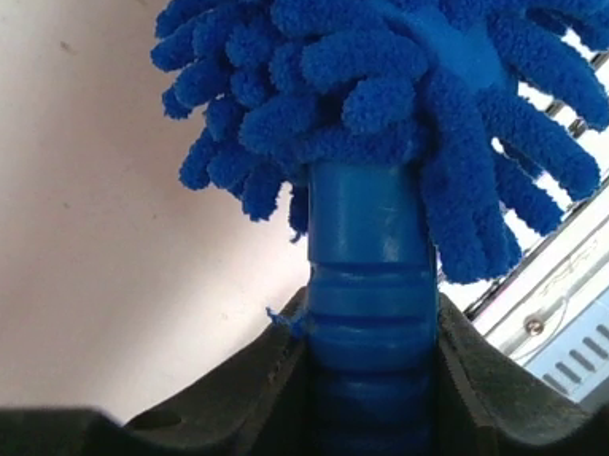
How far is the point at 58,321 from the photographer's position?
442 mm

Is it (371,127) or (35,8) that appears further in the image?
(35,8)

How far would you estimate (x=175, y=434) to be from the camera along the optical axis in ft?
0.236

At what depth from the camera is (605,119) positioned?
101 millimetres

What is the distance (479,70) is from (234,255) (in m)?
0.303

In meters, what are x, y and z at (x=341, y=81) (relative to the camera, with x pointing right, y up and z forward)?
(0.006, 0.023, 0.100)

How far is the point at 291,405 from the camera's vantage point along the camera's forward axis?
0.096 metres

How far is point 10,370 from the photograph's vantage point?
465 millimetres

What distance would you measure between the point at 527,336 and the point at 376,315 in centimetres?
27.7

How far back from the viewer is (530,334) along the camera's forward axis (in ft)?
1.158

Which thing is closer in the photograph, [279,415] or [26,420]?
[26,420]

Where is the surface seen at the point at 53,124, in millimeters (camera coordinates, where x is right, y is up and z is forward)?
(-153, 64, 403)

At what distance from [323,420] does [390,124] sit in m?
0.054

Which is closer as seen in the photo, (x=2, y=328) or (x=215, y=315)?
(x=215, y=315)

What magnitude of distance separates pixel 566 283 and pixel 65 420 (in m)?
0.346

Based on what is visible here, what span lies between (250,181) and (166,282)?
303mm

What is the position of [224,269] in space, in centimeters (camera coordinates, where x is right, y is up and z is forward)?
(-4.8, -2.6, 39.8)

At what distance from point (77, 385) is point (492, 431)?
43.4 cm

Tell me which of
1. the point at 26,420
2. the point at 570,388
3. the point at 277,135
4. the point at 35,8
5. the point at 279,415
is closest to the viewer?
the point at 26,420

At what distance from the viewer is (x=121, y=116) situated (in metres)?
0.389

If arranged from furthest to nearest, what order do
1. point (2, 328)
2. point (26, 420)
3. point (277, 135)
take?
point (2, 328), point (277, 135), point (26, 420)

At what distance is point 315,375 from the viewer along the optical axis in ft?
0.374

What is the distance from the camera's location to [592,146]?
0.319 m
